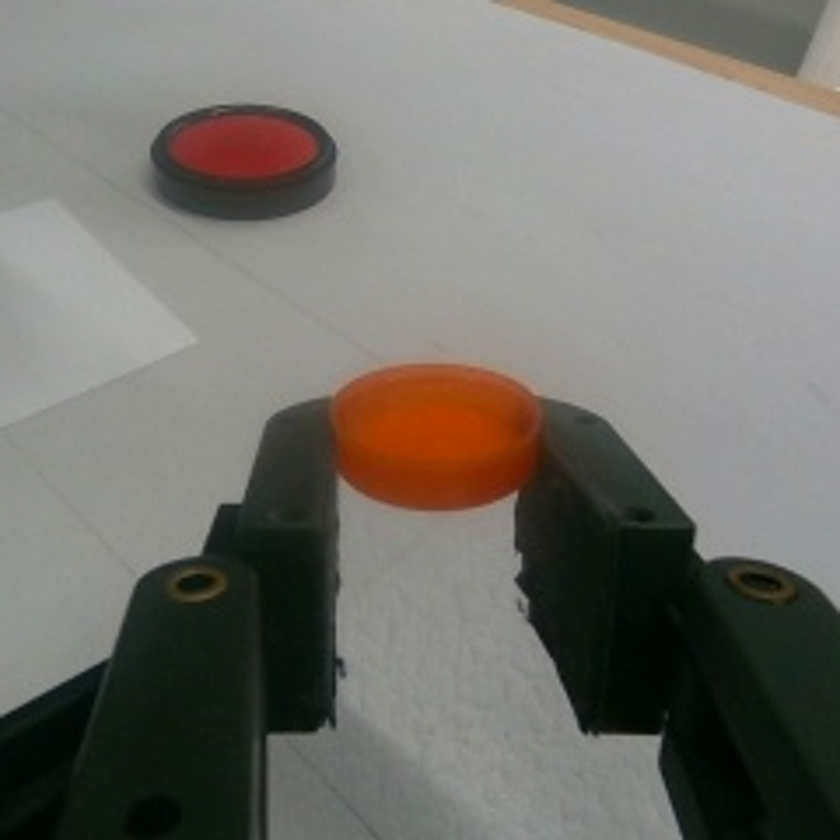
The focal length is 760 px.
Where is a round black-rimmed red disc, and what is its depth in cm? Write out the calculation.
Pixel: (243, 155)
Endpoints: (155, 162), (334, 162)
Span in the image = 334 - 155 = 179 px
Actual span ≈ 6.4 cm
Distance = focal length × actual span / span in the image = 760 × 6.4 / 179 = 27.2 cm
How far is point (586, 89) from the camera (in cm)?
37.1
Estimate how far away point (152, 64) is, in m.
0.36
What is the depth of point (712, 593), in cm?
6.7
